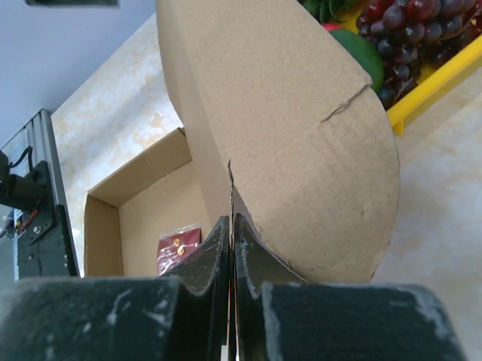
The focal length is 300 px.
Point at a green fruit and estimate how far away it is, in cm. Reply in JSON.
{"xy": [360, 49], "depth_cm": 26.4}
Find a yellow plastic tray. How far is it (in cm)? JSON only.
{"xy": [434, 83], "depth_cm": 26.7}
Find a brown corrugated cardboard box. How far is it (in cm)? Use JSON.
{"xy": [272, 99], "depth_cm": 13.5}
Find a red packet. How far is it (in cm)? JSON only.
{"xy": [178, 244], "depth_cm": 40.3}
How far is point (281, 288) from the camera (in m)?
0.033
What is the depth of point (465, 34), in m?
0.285
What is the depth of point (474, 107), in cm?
30.1
